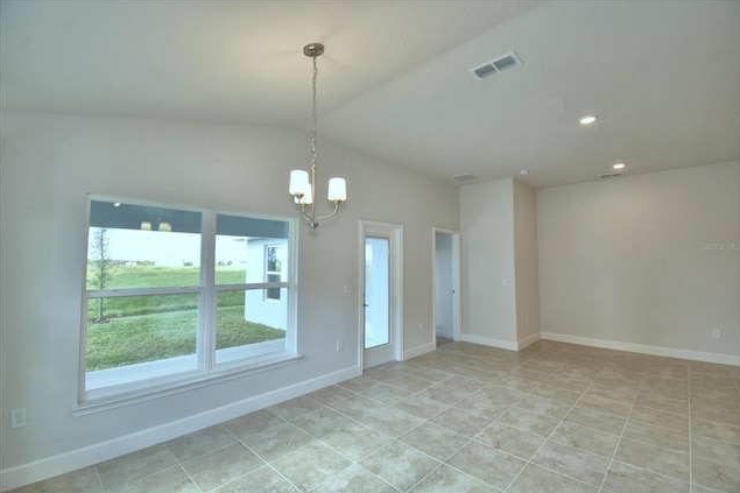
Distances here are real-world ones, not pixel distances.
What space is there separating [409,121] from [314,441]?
319cm

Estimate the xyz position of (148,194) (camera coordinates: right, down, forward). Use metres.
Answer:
(-1.88, -0.44, 2.80)

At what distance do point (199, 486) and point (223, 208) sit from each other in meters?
2.25

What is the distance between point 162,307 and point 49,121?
1612 millimetres

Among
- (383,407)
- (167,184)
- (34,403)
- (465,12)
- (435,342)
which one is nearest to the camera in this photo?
(465,12)

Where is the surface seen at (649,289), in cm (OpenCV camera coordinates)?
(461, 71, 543)

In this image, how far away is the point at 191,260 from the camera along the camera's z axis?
311cm

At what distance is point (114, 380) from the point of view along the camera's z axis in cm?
269

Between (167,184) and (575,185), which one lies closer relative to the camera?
(167,184)

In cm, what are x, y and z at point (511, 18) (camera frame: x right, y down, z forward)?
(86, -140, 201)

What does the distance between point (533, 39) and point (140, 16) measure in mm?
2306

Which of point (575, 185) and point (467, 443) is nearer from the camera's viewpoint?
point (467, 443)

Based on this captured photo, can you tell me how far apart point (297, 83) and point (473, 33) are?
1.34 metres

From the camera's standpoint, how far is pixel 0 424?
7.11 ft

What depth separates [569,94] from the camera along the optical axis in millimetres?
2913

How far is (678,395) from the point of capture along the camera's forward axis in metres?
3.68

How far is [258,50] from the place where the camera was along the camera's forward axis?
6.89ft

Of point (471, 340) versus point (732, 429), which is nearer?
point (732, 429)

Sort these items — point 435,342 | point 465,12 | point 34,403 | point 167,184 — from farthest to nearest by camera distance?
point 435,342 > point 167,184 > point 34,403 > point 465,12

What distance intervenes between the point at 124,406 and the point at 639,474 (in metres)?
3.85

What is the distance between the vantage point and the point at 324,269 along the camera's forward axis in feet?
13.3

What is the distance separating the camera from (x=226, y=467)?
7.94ft

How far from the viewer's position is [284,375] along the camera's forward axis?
3.61m
